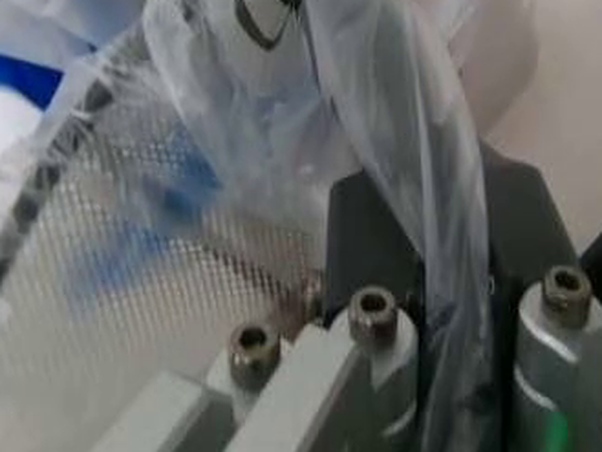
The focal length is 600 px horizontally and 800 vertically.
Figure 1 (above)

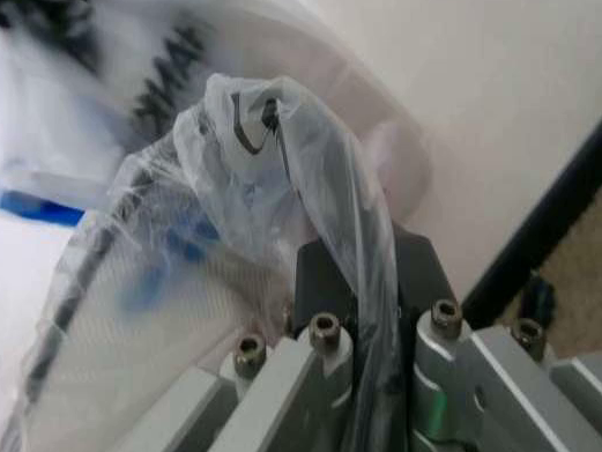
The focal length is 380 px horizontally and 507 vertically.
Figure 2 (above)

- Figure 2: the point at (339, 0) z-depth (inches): 13.7
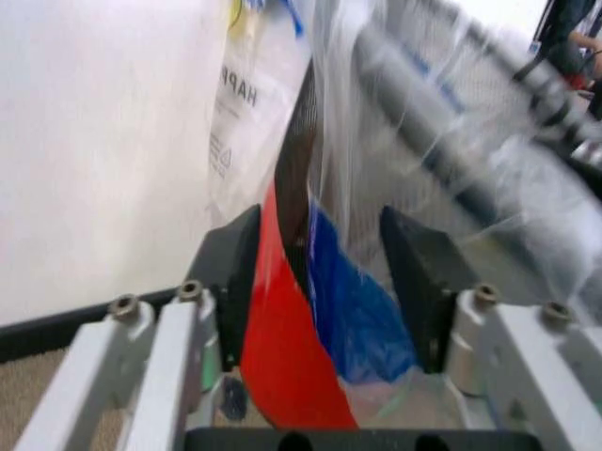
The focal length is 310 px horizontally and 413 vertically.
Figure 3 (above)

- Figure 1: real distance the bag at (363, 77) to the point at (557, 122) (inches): 13.6
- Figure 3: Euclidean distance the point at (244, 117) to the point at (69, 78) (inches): 7.6
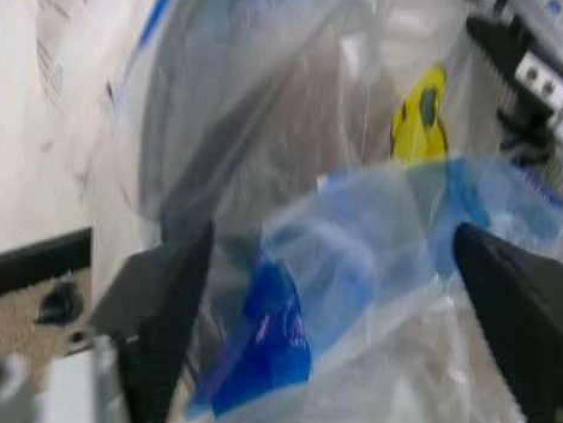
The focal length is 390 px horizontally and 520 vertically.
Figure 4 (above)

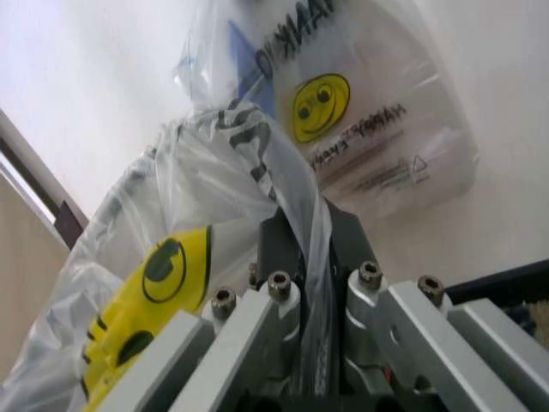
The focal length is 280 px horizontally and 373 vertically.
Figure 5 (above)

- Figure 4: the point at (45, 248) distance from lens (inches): 20.0
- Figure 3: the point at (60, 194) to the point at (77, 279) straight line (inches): 4.1
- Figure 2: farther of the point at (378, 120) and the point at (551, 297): point at (551, 297)
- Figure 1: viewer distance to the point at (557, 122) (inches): 16.4
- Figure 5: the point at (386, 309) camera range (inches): 3.2
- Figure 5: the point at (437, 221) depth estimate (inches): 16.4
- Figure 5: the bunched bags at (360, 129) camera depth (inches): 15.7
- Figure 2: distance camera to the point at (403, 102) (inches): 15.0
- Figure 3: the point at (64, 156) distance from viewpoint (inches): 14.2
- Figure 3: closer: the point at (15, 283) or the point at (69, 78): point at (69, 78)
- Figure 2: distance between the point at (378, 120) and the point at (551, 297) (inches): 10.4
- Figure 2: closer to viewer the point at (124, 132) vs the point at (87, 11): point at (87, 11)
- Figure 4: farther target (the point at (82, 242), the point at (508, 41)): point at (82, 242)
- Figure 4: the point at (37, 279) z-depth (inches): 20.5
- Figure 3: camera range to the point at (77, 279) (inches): 17.0
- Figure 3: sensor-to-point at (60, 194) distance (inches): 14.8
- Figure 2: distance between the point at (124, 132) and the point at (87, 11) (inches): 3.4
